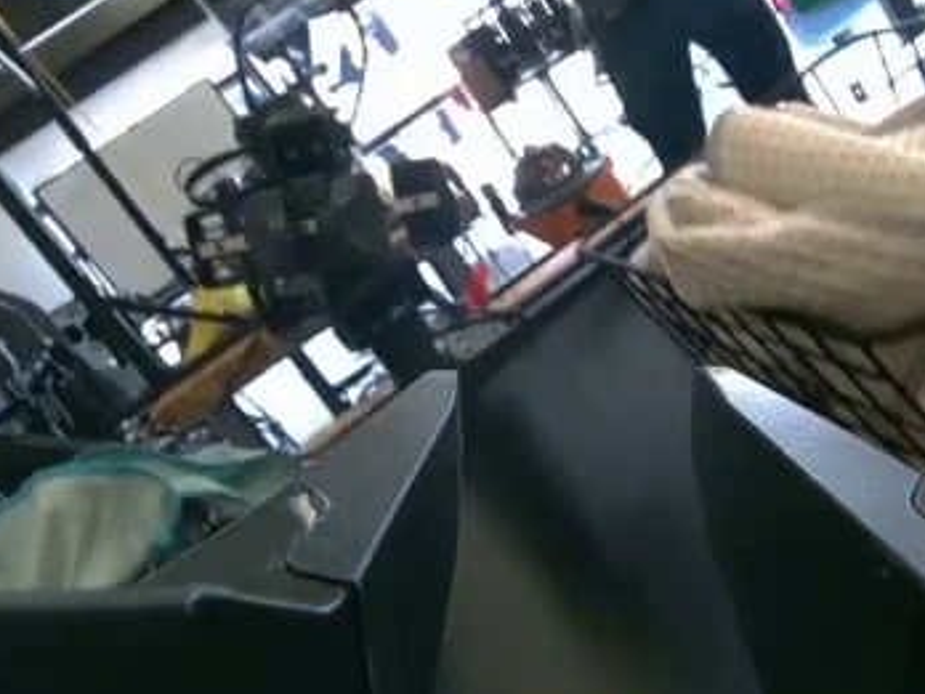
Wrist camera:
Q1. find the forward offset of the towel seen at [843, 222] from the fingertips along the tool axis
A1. 14.6 cm

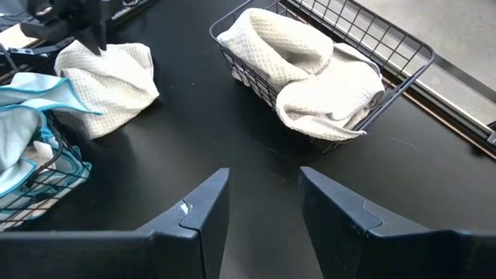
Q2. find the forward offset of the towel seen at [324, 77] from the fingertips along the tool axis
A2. 29.7 cm

